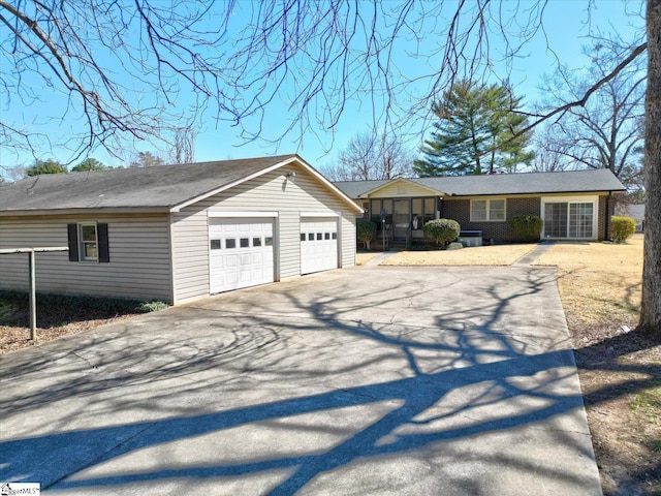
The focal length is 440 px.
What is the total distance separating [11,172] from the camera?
6.88 meters

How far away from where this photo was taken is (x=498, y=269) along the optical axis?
47.8ft

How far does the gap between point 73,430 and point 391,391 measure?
3069mm

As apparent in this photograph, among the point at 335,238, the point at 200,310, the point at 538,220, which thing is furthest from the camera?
the point at 538,220

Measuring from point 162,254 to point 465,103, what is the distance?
7.26 meters

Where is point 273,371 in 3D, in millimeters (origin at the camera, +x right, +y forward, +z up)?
(-710, 5391, -1529)

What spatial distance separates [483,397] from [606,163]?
42334 millimetres

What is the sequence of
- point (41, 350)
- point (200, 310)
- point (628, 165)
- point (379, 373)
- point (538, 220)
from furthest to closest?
point (628, 165), point (538, 220), point (200, 310), point (41, 350), point (379, 373)

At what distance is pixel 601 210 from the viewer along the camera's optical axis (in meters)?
21.9

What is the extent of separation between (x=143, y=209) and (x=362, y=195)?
1609 cm

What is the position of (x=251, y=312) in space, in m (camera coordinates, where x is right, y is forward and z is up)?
(-1.64, 9.04, -1.34)

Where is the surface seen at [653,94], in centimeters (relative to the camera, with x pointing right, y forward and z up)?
(440, 593, 209)

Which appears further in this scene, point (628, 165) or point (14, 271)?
point (628, 165)

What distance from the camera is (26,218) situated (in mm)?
12484

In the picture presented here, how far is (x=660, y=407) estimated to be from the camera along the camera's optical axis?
4.03 metres

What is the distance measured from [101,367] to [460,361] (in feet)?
15.6

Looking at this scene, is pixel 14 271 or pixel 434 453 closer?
pixel 434 453

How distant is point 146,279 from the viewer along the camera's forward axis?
410 inches

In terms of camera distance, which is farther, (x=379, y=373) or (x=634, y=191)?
(x=634, y=191)

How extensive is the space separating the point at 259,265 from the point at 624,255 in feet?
44.1

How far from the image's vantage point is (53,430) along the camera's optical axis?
3.97m

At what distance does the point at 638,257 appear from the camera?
1555 centimetres

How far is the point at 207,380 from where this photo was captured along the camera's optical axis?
5164 millimetres
